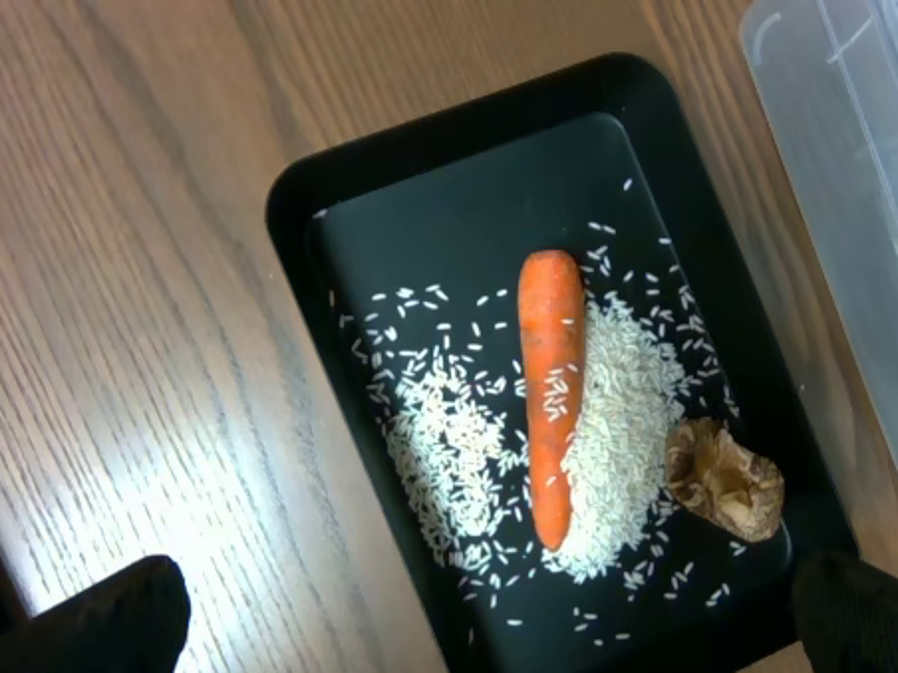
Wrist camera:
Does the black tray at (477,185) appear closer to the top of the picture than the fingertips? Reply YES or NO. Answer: YES.
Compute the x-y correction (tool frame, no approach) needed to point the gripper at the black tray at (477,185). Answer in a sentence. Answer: I'd say 8 mm to the left and 9 mm up.
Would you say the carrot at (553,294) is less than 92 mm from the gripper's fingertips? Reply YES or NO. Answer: NO
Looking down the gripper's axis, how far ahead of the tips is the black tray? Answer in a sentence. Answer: It's 247 mm.
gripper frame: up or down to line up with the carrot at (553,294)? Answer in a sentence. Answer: For pointing at the carrot at (553,294), the required vertical shift in the gripper's frame is down.
